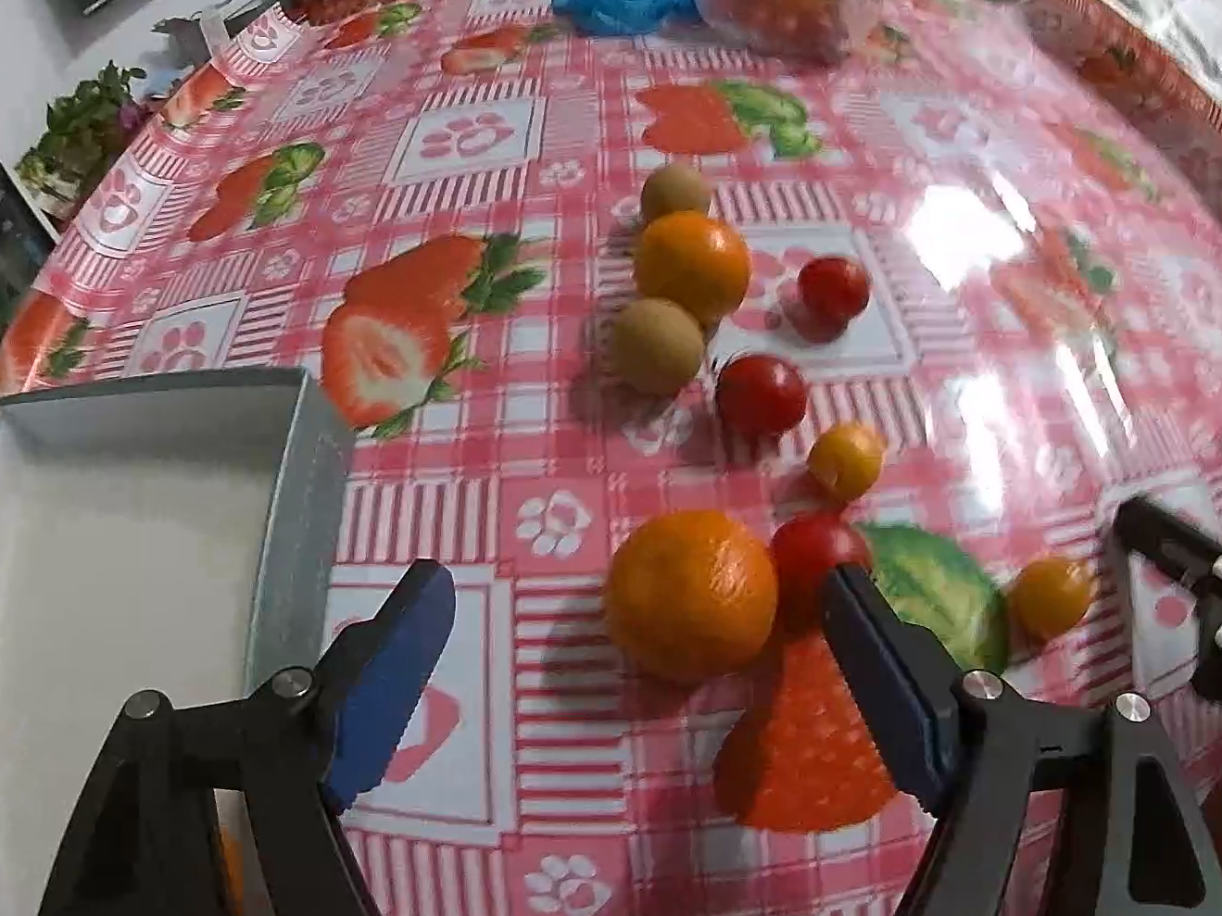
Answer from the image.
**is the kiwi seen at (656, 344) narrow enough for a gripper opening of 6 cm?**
Yes.

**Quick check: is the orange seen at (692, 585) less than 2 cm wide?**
No.

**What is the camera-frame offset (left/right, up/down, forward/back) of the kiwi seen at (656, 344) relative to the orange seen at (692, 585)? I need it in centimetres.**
Left by 0.5 cm, up by 5.2 cm, forward by 4.5 cm.

